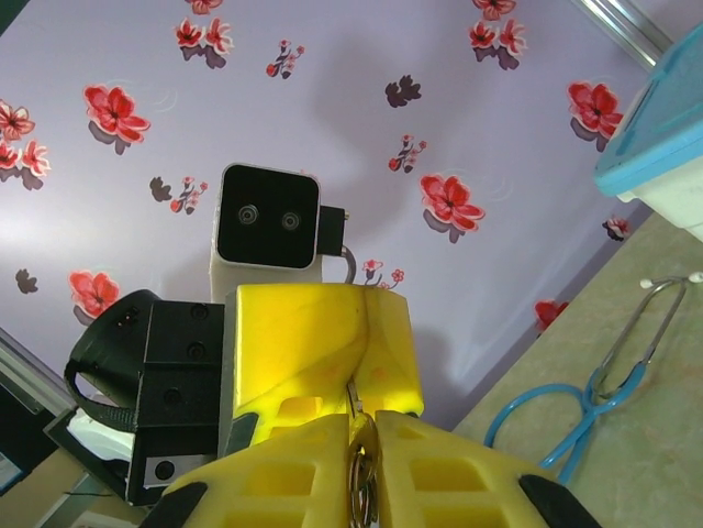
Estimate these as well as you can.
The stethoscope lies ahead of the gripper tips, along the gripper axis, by 26 cm.
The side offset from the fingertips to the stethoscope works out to 24 cm to the right.
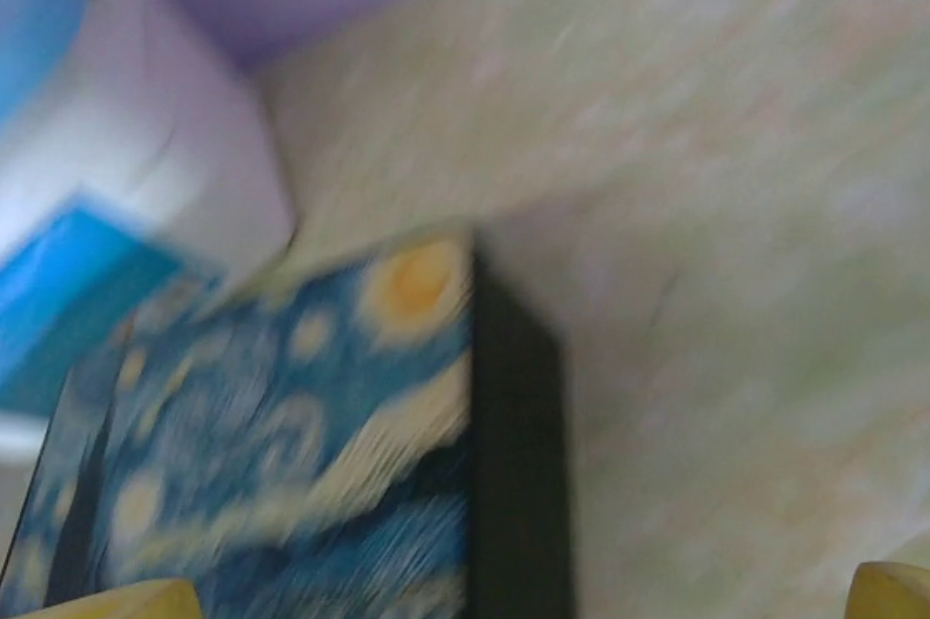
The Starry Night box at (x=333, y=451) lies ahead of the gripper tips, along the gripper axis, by 12 cm.
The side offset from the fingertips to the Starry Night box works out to 6 cm to the left.
